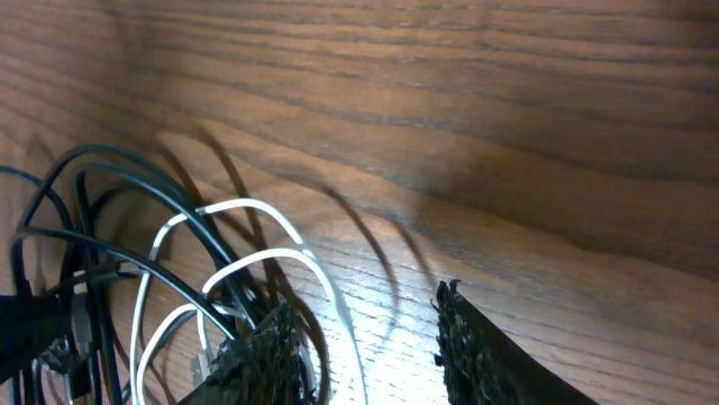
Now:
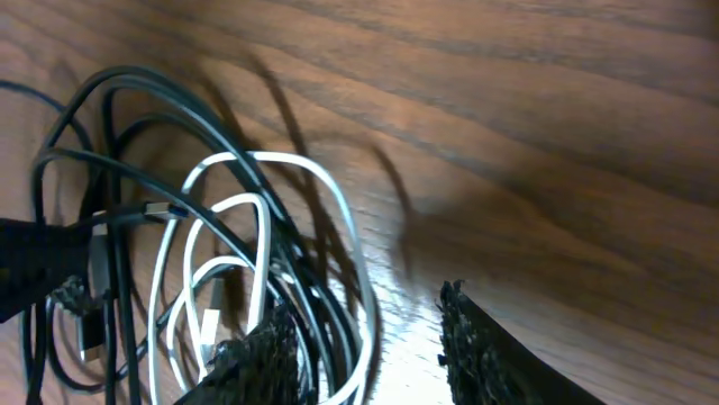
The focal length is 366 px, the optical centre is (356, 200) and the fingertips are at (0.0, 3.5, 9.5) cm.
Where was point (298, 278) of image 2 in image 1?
[252, 318]
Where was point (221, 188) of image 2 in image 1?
[186, 243]
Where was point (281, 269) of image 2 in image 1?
[238, 311]
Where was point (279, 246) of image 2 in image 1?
[233, 292]
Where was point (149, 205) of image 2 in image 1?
[123, 264]
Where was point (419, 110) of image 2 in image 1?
[339, 170]
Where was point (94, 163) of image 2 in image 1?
[67, 237]
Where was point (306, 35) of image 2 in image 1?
[244, 110]
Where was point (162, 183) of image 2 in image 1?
[128, 251]
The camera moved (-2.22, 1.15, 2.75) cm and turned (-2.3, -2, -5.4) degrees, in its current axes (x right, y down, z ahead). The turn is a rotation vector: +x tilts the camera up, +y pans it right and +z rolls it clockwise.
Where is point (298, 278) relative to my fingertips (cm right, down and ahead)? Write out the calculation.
Same point in image 1: (252, 318)
Lens distortion: small
Corrected for the turn = (252, 318) rotated by (2.3, 2, 5.4) degrees = (257, 292)
Parallax in x = 257 − 298 = -41 px
Pixels from centre = 257 − 356 = -99 px
Depth = (focal length × move right − pixels from centre × move ahead) / parallax = (366 × (-2.22) − (-99) × 2.75) / (-41) = (-812.52 − (-272.25)) / (-41) = -540.27 / (-41) = 13.2 cm
Right of the camera = (x − centre x) × depth / focal length = (298 − 356) × 13.2 / 366 = -2.1 cm
Down from the camera = (y − centre y) × depth / focal length = (278 − 200) × 13.2 / 366 = 2.8 cm
From the fingertips = (right, down, depth) − fingertips = (-2.1, 2.8, 13.2) − (0.0, 3.5, 9.5) = (-2.1, -0.7, 3.7) cm
Would the fingertips close on that exact spot? no
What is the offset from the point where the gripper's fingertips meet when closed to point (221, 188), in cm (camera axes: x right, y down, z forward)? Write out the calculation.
Same point in image 1: (186, 243)
Lens distortion: small
Corrected for the turn = (186, 243) rotated by (2.3, 2, 5.4) degrees = (199, 212)
Parallax in y = 212 − 188 = 24 px
Pixels from centre = 212 − 200 = 12 px
Depth = (focal length × move down − pixels from centre × move ahead) / parallax = (366 × 1.15 − 12 × 2.75) / 24 = (420.9 − 33) / 24 = 387.9 / 24 = 16.2 cm
Right of the camera = (x − centre x) × depth / focal length = (221 − 356) × 16.2 / 366 = -6.0 cm
Down from the camera = (y − centre y) × depth / focal length = (188 − 200) × 16.2 / 366 = -0.5 cm
From the fingertips = (right, down, depth) − fingertips = (-6.0, -0.5, 16.2) − (0.0, 3.5, 9.5) = (-6.0, -4.0, 6.7) cm
Would the fingertips close on that exact spot? no
